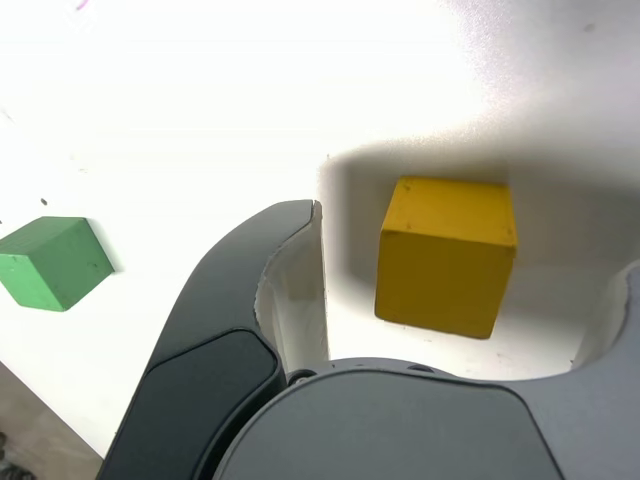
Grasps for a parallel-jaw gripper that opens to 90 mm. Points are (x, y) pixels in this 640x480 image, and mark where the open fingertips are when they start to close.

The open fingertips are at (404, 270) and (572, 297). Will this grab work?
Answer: No

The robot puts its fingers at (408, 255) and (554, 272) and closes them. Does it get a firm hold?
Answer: No

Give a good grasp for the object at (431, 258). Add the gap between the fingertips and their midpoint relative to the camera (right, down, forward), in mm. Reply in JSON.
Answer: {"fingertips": [[362, 224], [531, 251]], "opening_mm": 64, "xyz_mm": [49, -1, 151]}

